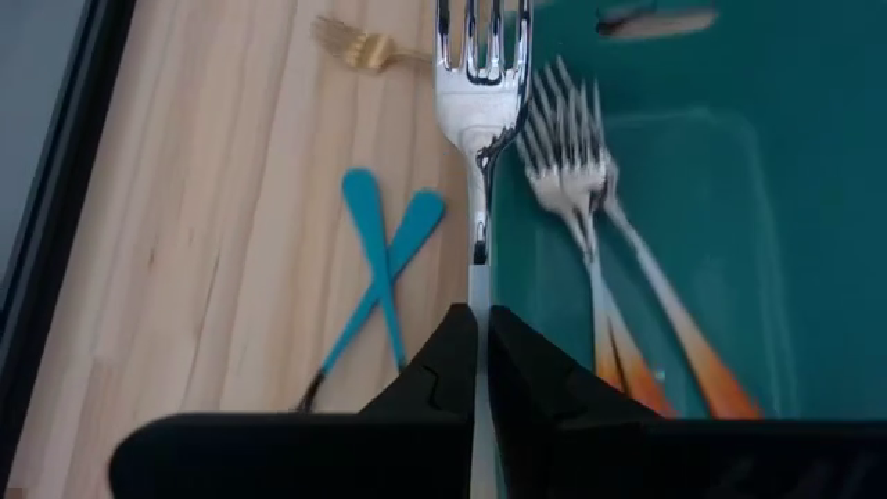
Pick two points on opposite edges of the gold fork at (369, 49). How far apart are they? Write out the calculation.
True size ≈ 2.5 cm
Endpoints: (363, 70), (374, 33)
Size in pixels = sqrt((374 - 363)^2 + (70 - 33)^2) = 39 px
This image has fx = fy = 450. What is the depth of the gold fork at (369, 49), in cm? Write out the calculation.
Depth = focal length * true size / size in pixels = 450 * 2.5 / 39 = 28.8 cm
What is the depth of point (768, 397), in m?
0.197
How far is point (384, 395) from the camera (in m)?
0.064
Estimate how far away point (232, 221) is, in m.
0.273
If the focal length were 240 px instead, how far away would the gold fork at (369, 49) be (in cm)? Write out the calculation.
Depth = focal length * true size / size in pixels = 240 * 2.5 / 39 = 15.4 cm
